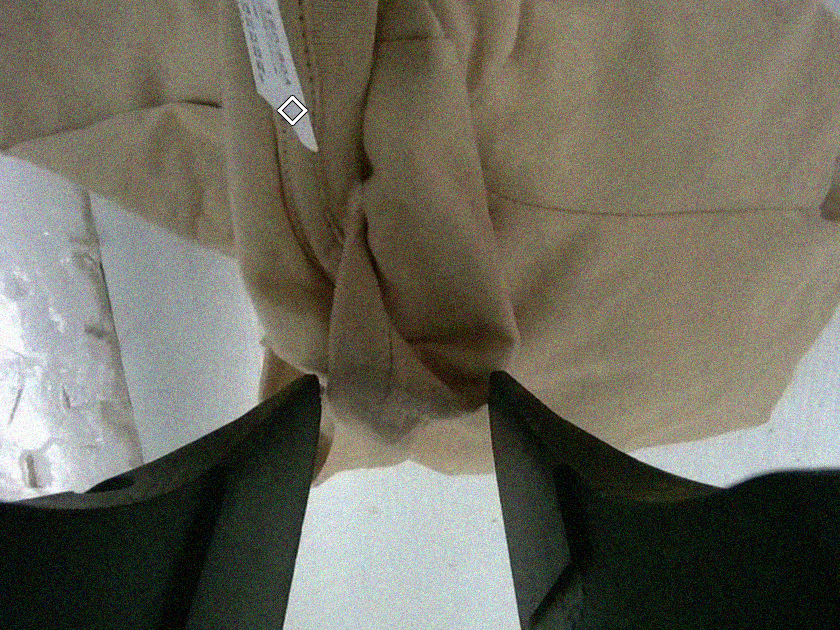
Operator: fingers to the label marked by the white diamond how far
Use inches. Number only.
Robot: 3.1
